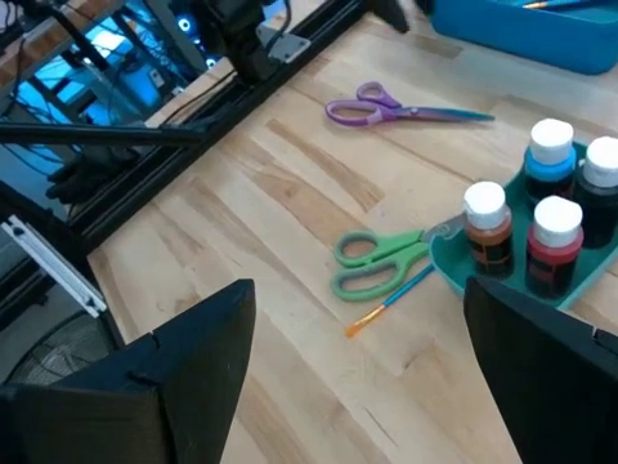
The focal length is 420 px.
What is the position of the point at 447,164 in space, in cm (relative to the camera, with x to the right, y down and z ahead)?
(14.6, -7.1, 43.2)

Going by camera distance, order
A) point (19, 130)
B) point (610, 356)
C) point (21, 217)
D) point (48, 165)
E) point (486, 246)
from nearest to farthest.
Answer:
point (610, 356) → point (486, 246) → point (19, 130) → point (21, 217) → point (48, 165)

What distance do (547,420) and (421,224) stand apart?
0.342 meters

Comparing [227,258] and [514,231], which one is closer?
[514,231]

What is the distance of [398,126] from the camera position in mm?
489

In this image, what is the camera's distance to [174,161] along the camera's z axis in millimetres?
599

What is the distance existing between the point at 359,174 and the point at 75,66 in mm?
2857

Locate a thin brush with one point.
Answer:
(386, 300)

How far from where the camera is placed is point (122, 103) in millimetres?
2471

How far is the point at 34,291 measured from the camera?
1.890ft

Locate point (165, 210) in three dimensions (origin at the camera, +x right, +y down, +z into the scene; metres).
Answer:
(-0.194, -0.029, 0.578)

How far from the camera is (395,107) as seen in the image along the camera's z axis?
49.8 cm

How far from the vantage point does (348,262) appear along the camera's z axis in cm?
40.9

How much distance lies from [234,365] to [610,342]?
70 millimetres

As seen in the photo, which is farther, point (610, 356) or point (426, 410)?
point (426, 410)

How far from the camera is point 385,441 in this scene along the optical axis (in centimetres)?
31.7

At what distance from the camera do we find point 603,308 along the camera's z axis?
0.303m

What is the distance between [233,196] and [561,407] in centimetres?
49.4
